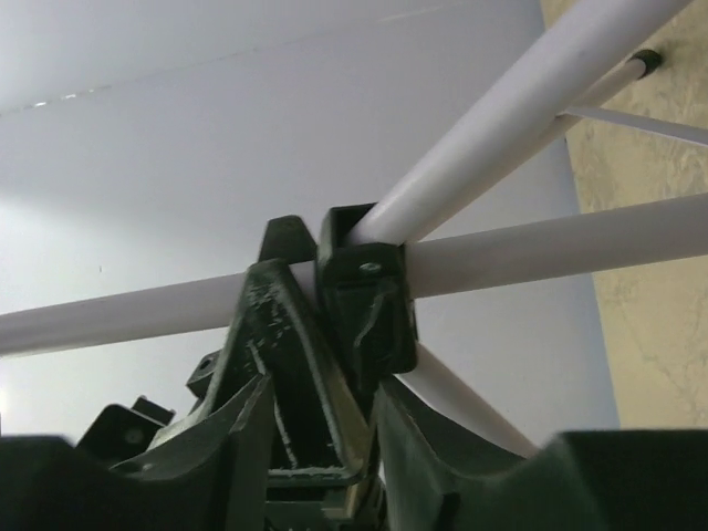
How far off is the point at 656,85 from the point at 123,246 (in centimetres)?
69.6

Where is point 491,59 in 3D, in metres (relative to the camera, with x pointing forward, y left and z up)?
(0.648, -0.182, 0.274)

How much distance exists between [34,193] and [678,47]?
0.860 metres

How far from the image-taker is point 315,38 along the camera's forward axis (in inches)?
27.26

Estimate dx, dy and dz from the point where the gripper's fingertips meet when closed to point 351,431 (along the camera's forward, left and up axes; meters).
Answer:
(0.018, -0.008, -0.019)

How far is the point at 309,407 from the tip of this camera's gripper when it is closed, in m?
0.024

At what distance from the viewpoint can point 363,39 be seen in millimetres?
681

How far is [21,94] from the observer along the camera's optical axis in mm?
727

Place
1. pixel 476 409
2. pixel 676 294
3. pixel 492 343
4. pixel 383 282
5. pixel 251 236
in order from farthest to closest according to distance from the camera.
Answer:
pixel 251 236, pixel 492 343, pixel 676 294, pixel 476 409, pixel 383 282

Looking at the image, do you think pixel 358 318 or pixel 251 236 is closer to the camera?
pixel 358 318

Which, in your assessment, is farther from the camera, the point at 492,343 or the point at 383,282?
the point at 492,343

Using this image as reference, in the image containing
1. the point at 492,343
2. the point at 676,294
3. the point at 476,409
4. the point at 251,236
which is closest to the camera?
the point at 476,409

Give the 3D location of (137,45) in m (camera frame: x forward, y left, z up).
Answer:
(0.651, 0.300, 0.304)

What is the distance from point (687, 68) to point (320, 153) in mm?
448

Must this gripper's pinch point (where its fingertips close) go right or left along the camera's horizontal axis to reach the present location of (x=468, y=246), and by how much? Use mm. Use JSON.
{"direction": "right", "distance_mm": 43}

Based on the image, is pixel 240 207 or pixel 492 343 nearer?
pixel 492 343

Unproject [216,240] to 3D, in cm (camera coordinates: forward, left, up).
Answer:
(70.4, 20.5, 3.7)

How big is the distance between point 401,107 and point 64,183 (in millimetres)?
545

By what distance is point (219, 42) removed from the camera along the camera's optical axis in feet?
2.216

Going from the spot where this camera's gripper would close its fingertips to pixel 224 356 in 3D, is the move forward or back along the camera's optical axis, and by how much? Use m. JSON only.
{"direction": "forward", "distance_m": 0.027}

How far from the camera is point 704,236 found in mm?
139

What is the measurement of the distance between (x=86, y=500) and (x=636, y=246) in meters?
0.148

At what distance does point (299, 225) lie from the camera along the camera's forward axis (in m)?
0.173

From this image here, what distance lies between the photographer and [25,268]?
760 millimetres

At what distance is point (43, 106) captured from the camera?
2.507 ft

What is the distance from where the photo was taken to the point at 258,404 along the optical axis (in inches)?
4.51

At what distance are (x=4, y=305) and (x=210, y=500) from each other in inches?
35.27
